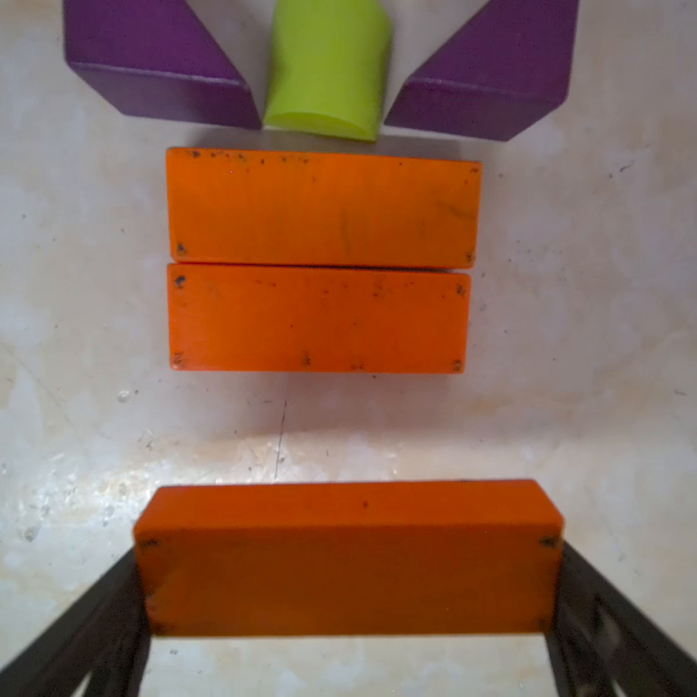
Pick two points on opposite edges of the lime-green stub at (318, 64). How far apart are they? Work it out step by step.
Actual span ≈ 3.4 cm
Opposite edges: (271, 60), (387, 72)
Span in the image = sqrt((387 - 271)^2 + (72 - 60)^2) = 117 px
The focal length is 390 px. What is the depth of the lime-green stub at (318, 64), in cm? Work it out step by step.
Depth = focal length * actual span / span in the image = 390 * 3.4 / 117 = 11.3 cm
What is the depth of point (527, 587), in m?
0.085
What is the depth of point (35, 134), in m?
0.117
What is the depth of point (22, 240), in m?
0.121
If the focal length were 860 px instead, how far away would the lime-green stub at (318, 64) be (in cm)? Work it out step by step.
Depth = focal length * actual span / span in the image = 860 * 3.4 / 117 = 25.0 cm
